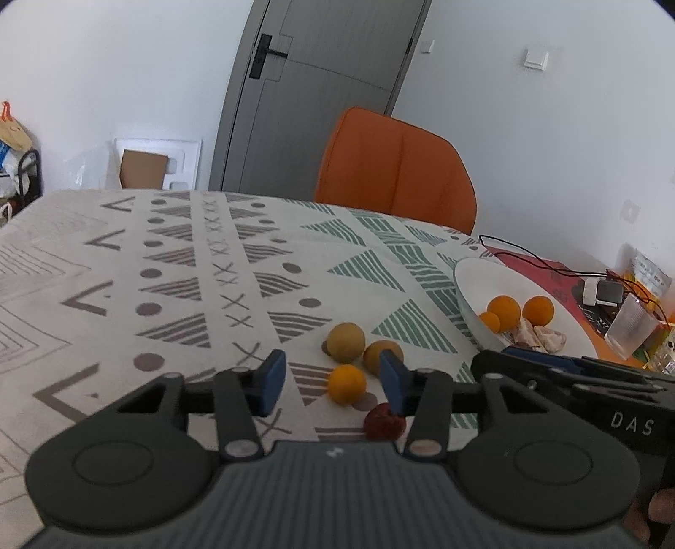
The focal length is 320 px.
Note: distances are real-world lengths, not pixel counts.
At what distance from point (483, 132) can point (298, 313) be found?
3.798ft

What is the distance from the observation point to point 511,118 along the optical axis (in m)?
0.89

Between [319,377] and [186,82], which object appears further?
[186,82]

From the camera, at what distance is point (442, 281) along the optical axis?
354 mm

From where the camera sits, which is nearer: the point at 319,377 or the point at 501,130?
the point at 319,377

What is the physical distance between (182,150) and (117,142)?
1.140 ft

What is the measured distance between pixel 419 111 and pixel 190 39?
1.16m

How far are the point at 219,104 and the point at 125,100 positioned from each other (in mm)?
476

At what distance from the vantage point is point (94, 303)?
172 mm

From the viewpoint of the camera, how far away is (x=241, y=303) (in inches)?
8.69

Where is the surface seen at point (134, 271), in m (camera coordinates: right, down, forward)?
(-0.158, -0.008, 0.213)

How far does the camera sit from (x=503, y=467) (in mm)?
48

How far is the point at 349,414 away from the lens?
17.7 cm

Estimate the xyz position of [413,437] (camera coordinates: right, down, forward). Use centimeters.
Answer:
(1.8, 3.5, 6.3)

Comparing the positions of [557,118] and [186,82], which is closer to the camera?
[557,118]

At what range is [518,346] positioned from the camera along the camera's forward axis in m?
0.27

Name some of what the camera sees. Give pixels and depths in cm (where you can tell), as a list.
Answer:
- clear plastic cup [631,325]
- red fruit [383,427]: 15.9 cm
- grey door [320,85]: 134.7 cm
- orange chair [397,169]: 74.8 cm
- charger [603,294]: 48.6 cm

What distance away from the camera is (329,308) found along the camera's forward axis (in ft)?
0.82
